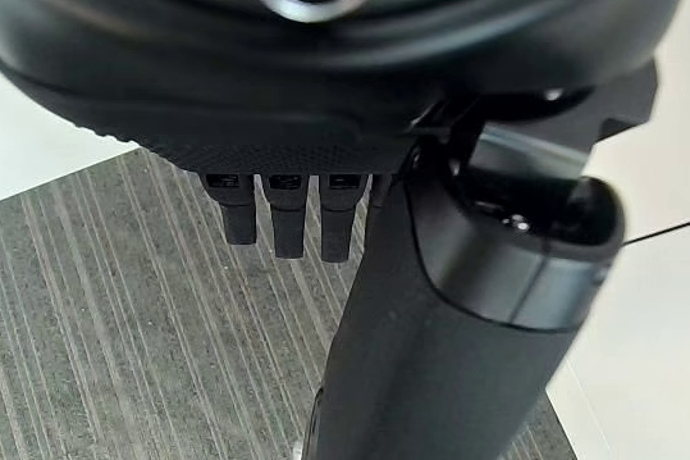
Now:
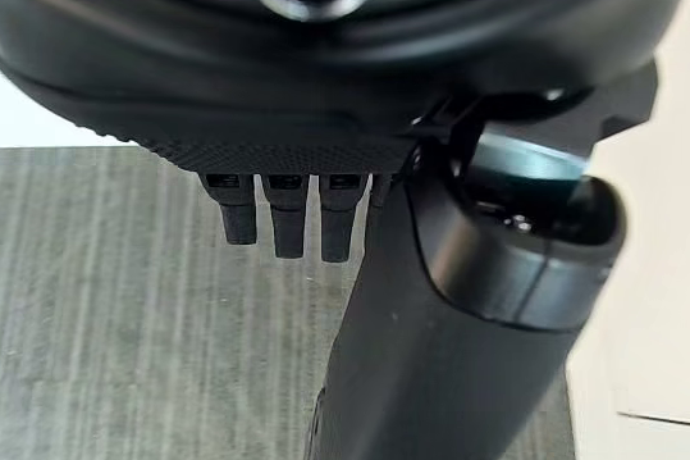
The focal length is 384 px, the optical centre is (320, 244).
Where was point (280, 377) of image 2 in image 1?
[236, 371]
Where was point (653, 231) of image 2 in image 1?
hidden
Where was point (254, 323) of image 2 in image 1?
[189, 333]
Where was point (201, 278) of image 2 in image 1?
[118, 313]
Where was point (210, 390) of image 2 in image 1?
[172, 414]
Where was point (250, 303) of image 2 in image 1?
[177, 315]
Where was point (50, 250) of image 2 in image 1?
out of view
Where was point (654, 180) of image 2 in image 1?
hidden
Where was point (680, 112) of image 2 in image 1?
out of view
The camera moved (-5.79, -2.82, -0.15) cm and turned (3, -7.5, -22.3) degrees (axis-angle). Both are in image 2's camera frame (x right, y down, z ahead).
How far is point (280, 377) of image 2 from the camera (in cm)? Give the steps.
Same point in image 1: (236, 371)
Lens distortion: small
Without the rotation = (236, 371) rotated by (-3, 7.5, 22.3) degrees = (240, 358)
Parallax in x = 240 - 280 = -40 px
Pixels from centre = 240 - 320 = -80 px
Depth = (focal length · move right - pixels from centre · move ahead) / parallax = (384 · (-5.79) - (-80) · (-0.15)) / (-40) = (-2223.36 - 12) / (-40) = -2235.36 / (-40) = 55.9 cm
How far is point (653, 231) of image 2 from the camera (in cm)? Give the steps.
Same point in image 1: hidden, so can't triangulate
Estimated depth ≈ 38.4 cm
